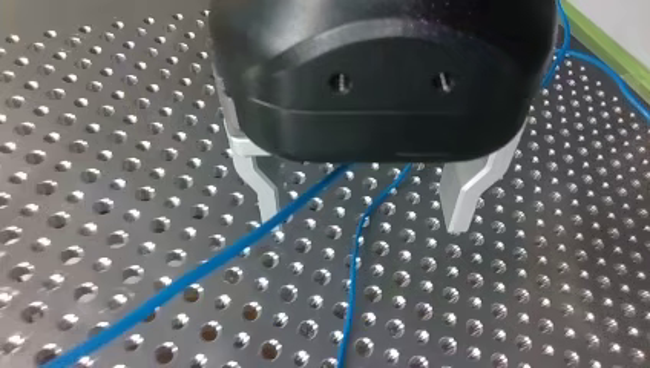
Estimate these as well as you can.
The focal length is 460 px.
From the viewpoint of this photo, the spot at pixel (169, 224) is 23 centimetres away.
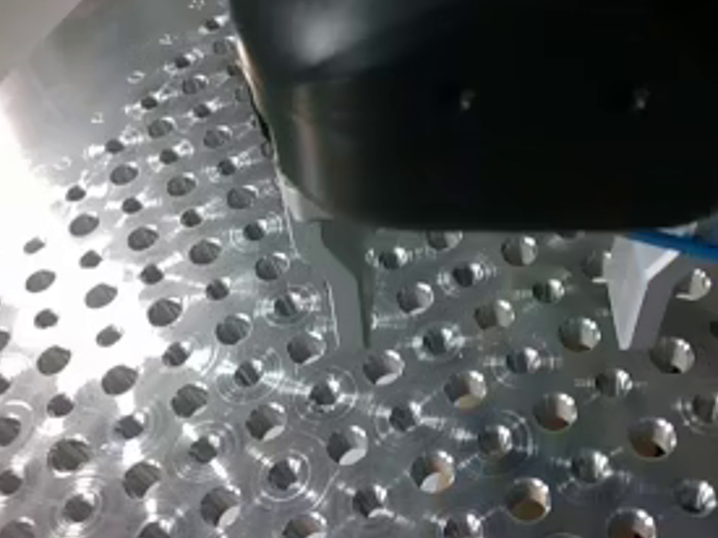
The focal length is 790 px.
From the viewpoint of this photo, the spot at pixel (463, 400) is 17 centimetres away.
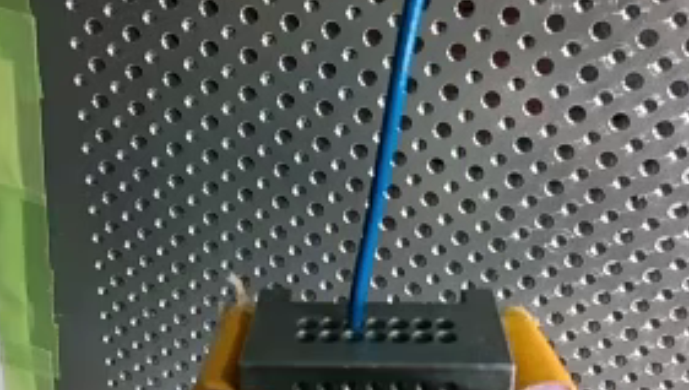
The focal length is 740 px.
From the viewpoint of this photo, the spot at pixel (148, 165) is 41 centimetres away.
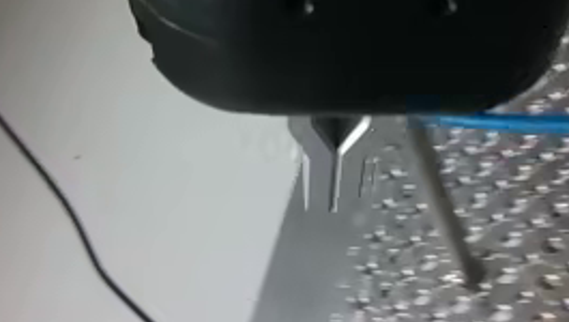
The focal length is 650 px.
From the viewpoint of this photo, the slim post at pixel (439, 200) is 27 centimetres away.
